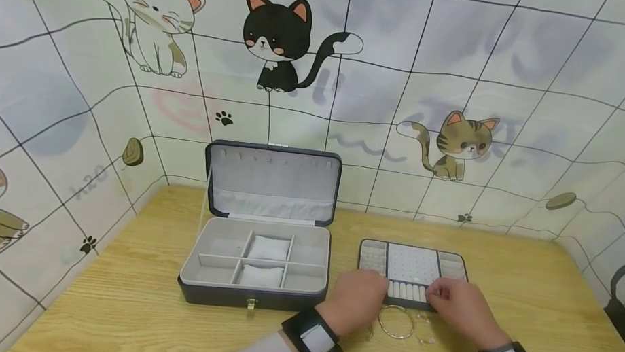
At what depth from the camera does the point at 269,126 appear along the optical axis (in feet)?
2.150

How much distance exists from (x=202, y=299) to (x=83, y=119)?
36.1 cm

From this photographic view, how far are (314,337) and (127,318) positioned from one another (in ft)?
1.018

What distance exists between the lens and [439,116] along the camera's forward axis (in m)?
0.587

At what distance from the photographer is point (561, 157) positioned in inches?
22.68

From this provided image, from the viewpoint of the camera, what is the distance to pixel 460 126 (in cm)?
59.1

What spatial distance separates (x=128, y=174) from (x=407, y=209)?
589 mm

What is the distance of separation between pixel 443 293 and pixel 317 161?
352 mm

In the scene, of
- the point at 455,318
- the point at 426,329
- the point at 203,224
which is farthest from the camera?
the point at 203,224

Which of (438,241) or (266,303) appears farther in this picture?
(438,241)

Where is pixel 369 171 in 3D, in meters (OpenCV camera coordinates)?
(0.124, -0.010, 0.694)

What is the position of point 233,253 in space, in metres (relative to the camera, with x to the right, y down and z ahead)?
(-0.152, 0.167, 0.638)

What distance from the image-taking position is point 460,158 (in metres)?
0.634

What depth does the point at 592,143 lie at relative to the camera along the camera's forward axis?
53.6 centimetres

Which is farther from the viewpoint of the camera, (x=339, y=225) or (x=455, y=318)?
(x=339, y=225)

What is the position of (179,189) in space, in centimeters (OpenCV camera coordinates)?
(-30.4, 3.7, 78.4)

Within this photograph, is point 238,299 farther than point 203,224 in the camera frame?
No

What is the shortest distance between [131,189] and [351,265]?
46.8 cm

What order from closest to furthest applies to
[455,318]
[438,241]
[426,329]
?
[455,318]
[426,329]
[438,241]

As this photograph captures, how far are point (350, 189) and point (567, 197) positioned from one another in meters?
0.477

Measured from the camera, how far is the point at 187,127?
682 millimetres

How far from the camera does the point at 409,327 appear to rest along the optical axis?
0.525 m

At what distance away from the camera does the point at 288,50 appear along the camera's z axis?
551 millimetres
